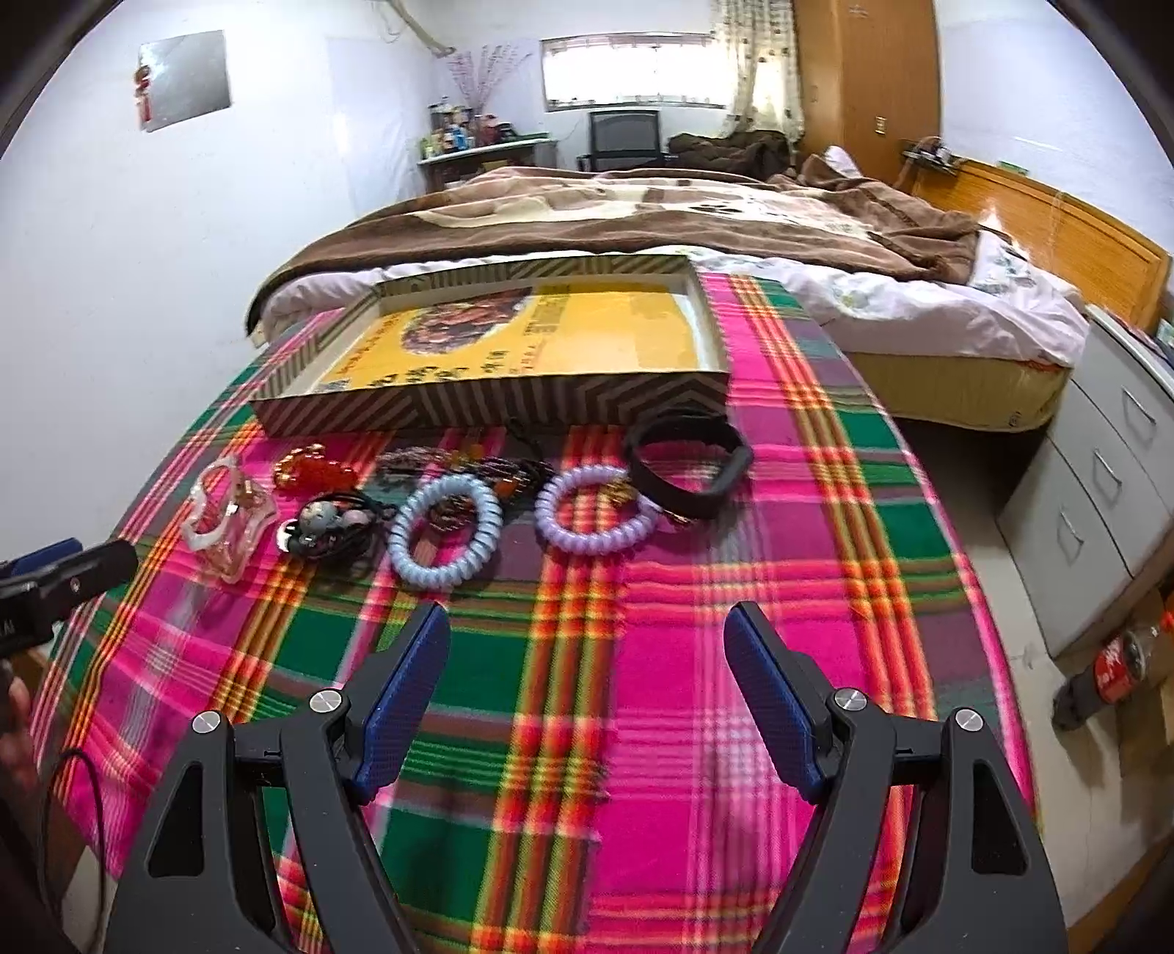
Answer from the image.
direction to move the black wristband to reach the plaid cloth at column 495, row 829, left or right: left
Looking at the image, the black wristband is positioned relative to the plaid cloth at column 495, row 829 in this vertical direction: up.
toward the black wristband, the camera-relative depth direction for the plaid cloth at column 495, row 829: farther
